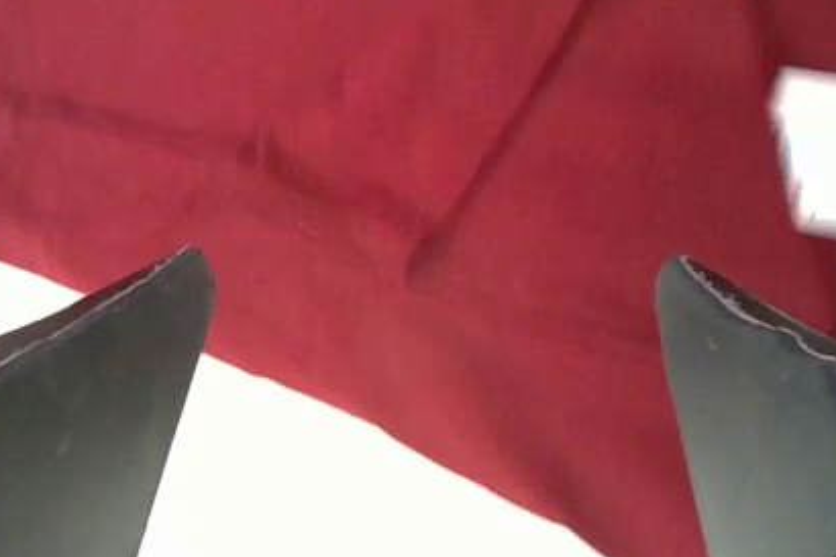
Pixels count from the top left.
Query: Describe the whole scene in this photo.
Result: A wrinkled red cloth fills most of the view, with a few creases running across it, and a bright white surface shows at the lower left. Two dark grey gripper fingers reach in from the left and right sides. Part of a white object is visible at the right edge.
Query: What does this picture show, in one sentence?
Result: It shows a creased red cloth seen between two grey gripper fingers, with a bit of something white at the right edge.
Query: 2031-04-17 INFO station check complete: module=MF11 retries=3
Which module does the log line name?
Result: The log line names module MF11.
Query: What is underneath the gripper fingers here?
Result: Red cloth on a white surface
